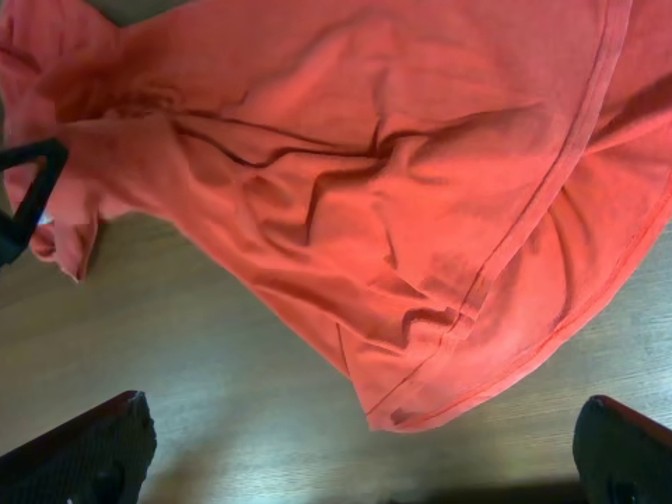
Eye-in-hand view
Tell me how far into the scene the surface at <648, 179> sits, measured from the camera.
~30.3 centimetres

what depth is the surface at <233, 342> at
~46.7 centimetres

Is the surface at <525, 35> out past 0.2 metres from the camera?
yes

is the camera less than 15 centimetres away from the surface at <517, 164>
no

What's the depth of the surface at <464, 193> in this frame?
~34.3 centimetres

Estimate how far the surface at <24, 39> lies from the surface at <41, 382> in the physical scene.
~39.8 centimetres

